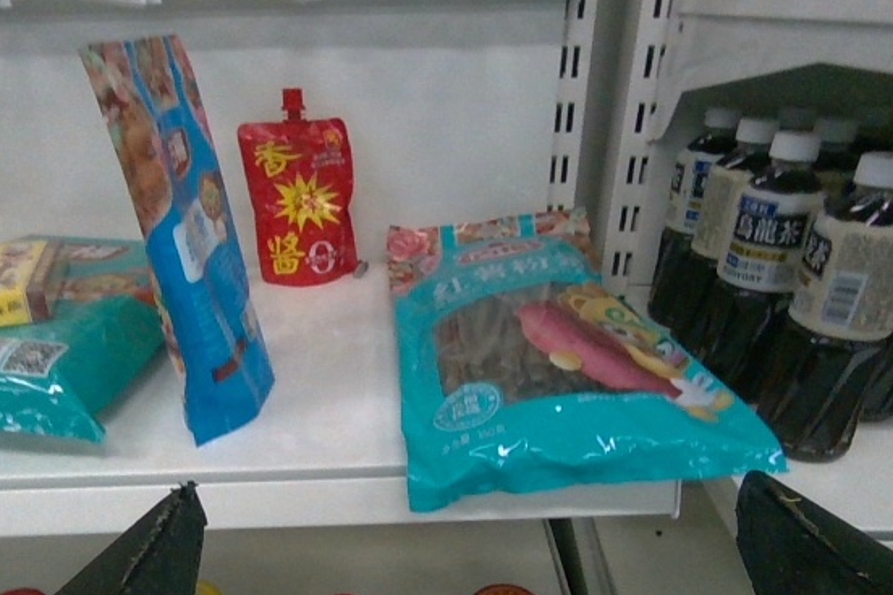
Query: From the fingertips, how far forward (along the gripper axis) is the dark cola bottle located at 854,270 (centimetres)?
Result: approximately 29.4 cm
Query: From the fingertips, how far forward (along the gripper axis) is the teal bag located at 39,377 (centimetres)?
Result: approximately 25.0 cm
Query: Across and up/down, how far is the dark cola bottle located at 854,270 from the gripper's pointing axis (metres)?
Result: 0.269 m to the right; 0.078 m down
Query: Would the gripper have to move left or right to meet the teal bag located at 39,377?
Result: left
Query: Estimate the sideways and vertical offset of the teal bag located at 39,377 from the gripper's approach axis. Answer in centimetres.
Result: 22.0 cm to the left; 12.6 cm down
